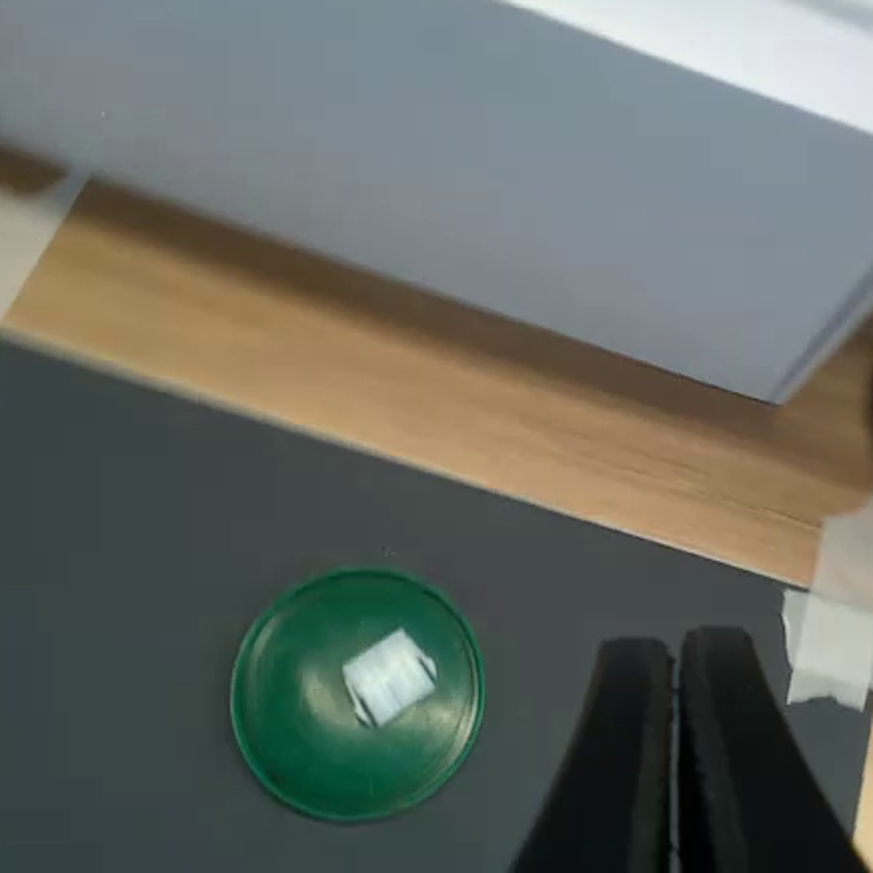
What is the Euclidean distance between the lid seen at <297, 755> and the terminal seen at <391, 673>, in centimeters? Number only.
4
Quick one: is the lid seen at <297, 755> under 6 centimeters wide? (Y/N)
N
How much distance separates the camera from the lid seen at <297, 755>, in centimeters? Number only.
43
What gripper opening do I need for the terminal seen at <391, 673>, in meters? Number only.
0.03
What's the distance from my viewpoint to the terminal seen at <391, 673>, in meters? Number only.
0.45
